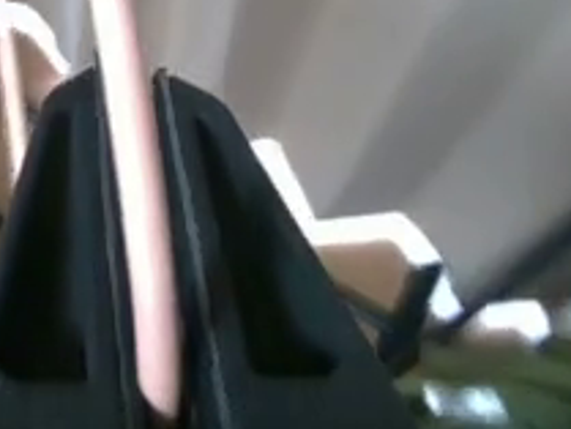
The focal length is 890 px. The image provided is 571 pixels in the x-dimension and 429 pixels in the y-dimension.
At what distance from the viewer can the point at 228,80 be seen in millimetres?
1028

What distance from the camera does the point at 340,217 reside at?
3.940ft

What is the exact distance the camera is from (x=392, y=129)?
0.994 meters

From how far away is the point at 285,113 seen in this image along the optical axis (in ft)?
3.411

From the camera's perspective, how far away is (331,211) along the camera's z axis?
1197 mm

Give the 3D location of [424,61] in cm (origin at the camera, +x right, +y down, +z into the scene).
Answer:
(12.6, -14.4, 87.2)

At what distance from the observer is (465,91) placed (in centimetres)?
89.8

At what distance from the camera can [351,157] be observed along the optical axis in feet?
3.510

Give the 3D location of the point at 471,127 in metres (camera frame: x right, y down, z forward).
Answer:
(0.179, -0.089, 0.944)

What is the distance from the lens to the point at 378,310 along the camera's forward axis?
1.187 m

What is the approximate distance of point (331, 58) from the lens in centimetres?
91.7

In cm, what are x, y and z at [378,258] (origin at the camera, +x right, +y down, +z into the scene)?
(11.4, 5.5, 122.5)
